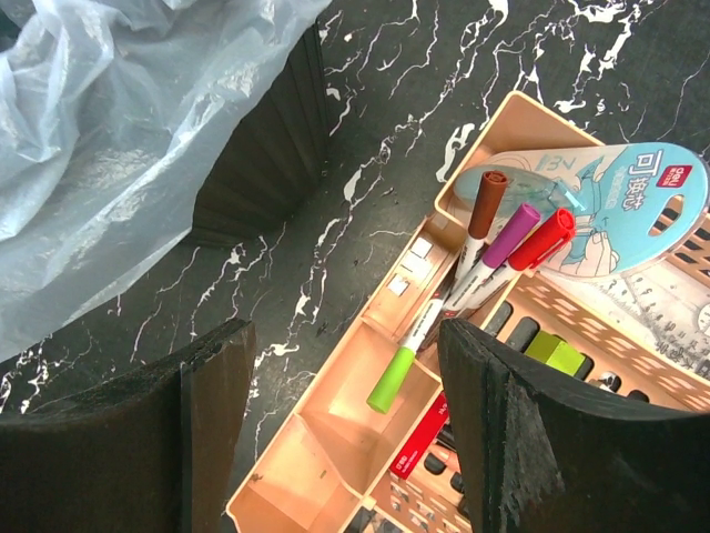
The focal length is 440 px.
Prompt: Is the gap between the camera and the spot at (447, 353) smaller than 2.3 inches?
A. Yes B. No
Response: B

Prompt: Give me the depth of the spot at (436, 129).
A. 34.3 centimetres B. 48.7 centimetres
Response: A

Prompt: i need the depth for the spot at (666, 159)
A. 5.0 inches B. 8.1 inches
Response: B

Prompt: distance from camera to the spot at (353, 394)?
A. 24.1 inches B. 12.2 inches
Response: B

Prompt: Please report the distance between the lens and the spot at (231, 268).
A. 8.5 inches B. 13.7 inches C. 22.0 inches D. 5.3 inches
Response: B

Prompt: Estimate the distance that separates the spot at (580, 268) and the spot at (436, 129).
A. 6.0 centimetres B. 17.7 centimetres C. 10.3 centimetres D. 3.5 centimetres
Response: B

